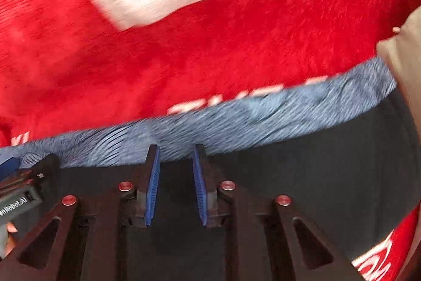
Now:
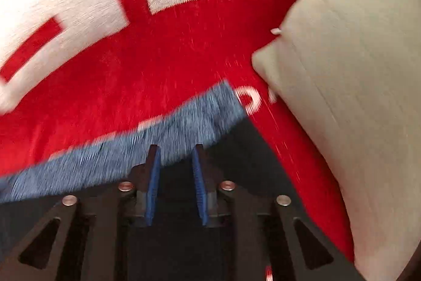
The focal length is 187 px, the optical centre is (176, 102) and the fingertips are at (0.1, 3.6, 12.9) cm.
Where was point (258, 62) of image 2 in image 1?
[383, 48]
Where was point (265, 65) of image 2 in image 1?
[390, 52]
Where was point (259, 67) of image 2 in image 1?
[383, 53]
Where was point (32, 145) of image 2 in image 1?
[136, 92]
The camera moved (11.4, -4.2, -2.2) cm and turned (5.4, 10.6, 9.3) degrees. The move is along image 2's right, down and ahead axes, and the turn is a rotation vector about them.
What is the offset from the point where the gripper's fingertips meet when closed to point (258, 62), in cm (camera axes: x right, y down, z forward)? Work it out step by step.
Same point in image 1: (383, 48)
Lens distortion: too large to triangulate
Depth by eye ~ 17.4 cm
Right of the camera ~ 8.3 cm
Down from the camera ~ -4.0 cm
Offset = (right, down, depth) - fingertips = (8.3, -4.0, 17.4) - (0.1, 3.6, 12.9) = (8.2, -7.6, 4.5) cm
If I closed now, would that point be between the fingertips? no
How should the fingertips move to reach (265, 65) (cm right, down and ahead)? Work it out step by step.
Same point in image 1: (390, 52)
Lens distortion: too large to triangulate
Depth by eye ~ 16.6 cm
Right of the camera ~ 8.7 cm
Down from the camera ~ -3.6 cm
Offset = (right, down, depth) - fingertips = (8.7, -3.6, 16.6) - (0.1, 3.6, 12.9) = (8.6, -7.2, 3.7) cm
If I closed now, would that point be between the fingertips? no
